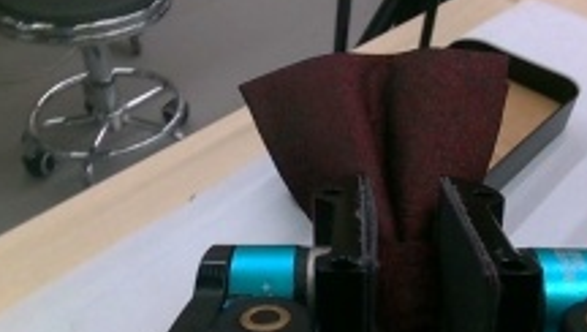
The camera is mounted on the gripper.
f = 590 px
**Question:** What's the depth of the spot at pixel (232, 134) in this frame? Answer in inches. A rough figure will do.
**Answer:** 17 inches or so.

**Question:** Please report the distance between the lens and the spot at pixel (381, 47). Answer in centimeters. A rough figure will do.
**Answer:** The depth is 52 centimeters.

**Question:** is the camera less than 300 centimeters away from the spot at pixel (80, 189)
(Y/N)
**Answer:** Y.

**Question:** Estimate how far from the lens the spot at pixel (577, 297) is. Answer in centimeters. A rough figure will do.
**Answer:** Roughly 7 centimeters.

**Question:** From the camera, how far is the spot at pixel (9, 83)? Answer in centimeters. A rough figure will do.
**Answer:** The camera is 161 centimeters from the spot at pixel (9, 83).

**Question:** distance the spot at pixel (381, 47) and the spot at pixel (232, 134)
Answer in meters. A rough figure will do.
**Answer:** Straight line: 0.17 meters.

